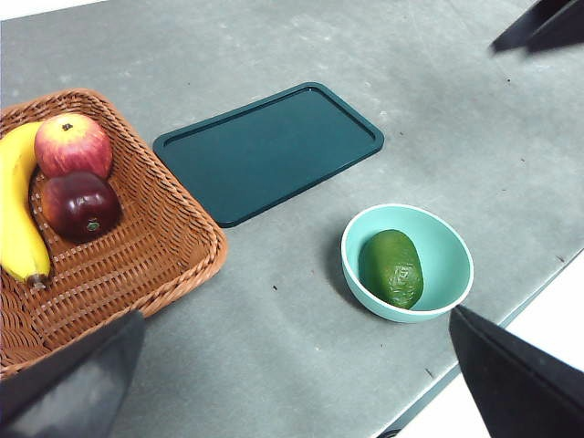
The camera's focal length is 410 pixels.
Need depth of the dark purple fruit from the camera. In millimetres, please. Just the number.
367
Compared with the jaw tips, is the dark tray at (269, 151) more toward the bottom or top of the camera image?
Top
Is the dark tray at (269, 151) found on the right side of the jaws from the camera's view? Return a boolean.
False
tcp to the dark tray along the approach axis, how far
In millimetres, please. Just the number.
406
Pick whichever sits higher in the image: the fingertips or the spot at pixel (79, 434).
The fingertips
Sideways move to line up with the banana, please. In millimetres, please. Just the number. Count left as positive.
256
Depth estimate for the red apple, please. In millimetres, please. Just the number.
394
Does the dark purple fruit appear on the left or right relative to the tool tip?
left
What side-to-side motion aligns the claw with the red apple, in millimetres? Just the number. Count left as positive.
214
